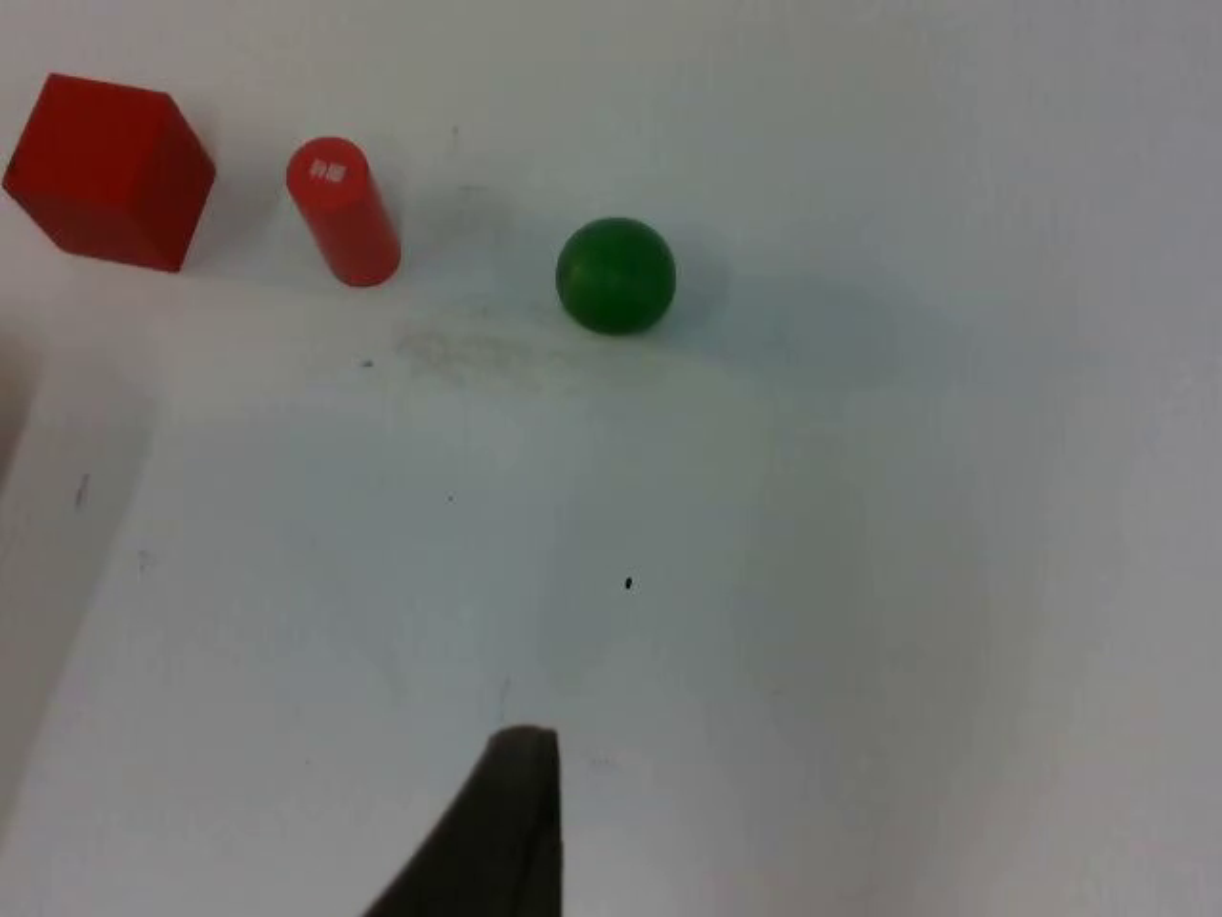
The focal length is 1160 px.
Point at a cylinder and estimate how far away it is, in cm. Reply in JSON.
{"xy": [346, 213], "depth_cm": 40.5}
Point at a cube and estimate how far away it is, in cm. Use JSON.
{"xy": [107, 170], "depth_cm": 41.6}
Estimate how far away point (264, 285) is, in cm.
45.7
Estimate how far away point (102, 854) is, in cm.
38.8
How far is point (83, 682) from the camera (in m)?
0.41
